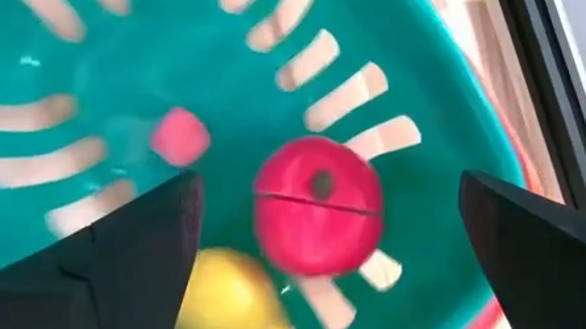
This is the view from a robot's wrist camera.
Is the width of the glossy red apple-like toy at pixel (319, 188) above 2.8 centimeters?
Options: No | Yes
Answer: Yes
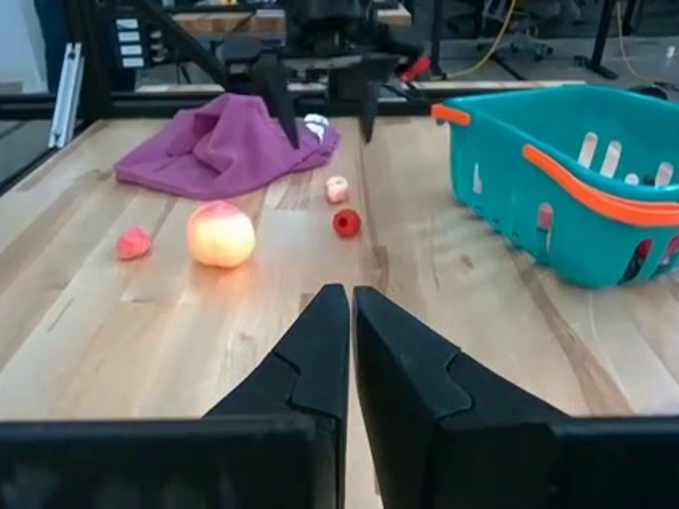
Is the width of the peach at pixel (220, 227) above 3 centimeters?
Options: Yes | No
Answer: Yes
